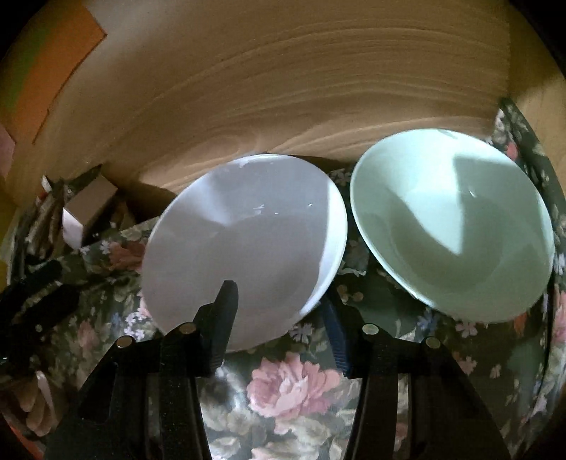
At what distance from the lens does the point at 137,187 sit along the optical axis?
212mm

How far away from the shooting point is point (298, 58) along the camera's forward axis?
0.359ft

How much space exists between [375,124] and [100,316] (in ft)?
1.173

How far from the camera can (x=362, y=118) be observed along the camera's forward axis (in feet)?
0.478

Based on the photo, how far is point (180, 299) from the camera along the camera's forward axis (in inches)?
5.57

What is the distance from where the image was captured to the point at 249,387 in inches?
4.54

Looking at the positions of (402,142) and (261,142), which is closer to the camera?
(402,142)

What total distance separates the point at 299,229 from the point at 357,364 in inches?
3.94

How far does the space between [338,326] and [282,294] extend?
0.058 metres

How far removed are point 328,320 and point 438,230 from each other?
110mm

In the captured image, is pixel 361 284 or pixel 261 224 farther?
pixel 261 224

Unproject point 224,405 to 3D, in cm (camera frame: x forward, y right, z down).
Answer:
(11.2, -3.7, 11.7)

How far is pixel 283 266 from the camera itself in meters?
0.143

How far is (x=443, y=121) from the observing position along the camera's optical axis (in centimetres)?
13.0

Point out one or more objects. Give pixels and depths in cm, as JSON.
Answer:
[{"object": "pale green bowl", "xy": [452, 226], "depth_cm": 12.4}, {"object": "wooden cabinet", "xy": [283, 88], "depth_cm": 13.1}, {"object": "dark cloth", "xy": [290, 385], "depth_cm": 11.0}]

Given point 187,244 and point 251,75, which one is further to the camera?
point 187,244

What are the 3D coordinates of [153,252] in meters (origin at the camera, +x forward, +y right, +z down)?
(0.148, -0.095, 0.014)

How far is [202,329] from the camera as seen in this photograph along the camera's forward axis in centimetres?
7.6
